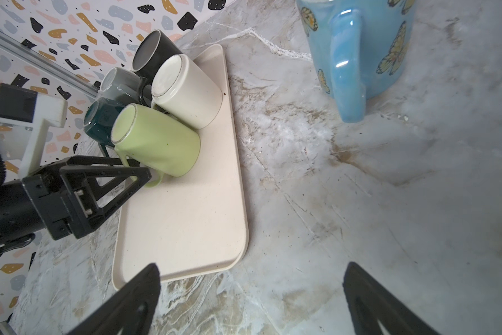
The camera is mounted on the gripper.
Question: What's the range from the camera to the green mug at (150, 137)? Report lengths in m. A rough figure will do. Format: JSON
Answer: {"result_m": 0.27}

Question: What's the range from the camera to the white mug at (186, 93)? Report lengths in m. A rough figure will do. Format: JSON
Answer: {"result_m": 0.27}

Question: What's the range from the camera to the black mug at (156, 49)? Report lengths in m. A rough figure will do. Format: JSON
Answer: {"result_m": 0.30}

Question: What's the range from the camera to the tray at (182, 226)? Report lengths in m. A rough figure will do. Format: JSON
Answer: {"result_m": 0.28}

Question: What's the range from the camera to the blue butterfly mug at (358, 31)? Report lengths in m. A rough figure will do. Format: JSON
Answer: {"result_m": 0.12}

Question: What lateral offset do the fingertips have to make up to be aligned with the tray? Report lengths in m. A rough figure will do. Format: JSON Count right as positive.
Answer: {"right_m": -0.11}

Question: Point the gripper at the blue butterfly mug at (358, 31): going by the camera picture, up or down? Format: JSON
Answer: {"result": "up"}

Question: left/right distance from the fingertips to the black mug at (156, 49)
Report lengths in m. A rough figure will do. Format: JSON Count right as positive.
Answer: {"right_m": -0.15}

